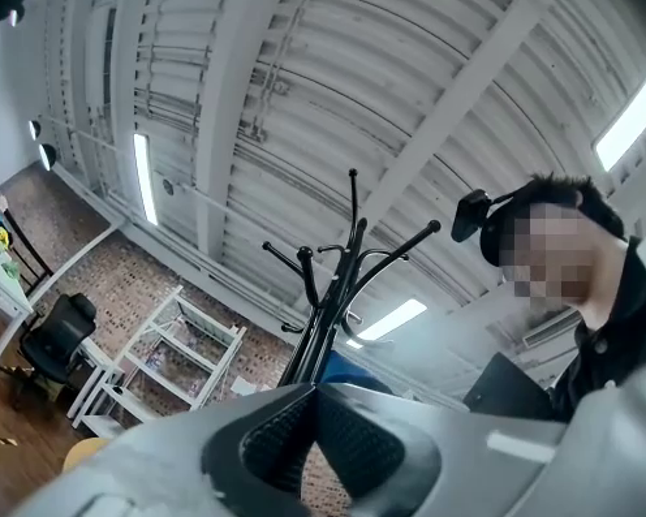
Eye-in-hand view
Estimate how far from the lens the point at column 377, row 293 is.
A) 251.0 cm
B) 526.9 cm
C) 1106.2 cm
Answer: A) 251.0 cm
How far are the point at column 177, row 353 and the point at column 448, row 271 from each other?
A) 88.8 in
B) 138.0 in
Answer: B) 138.0 in
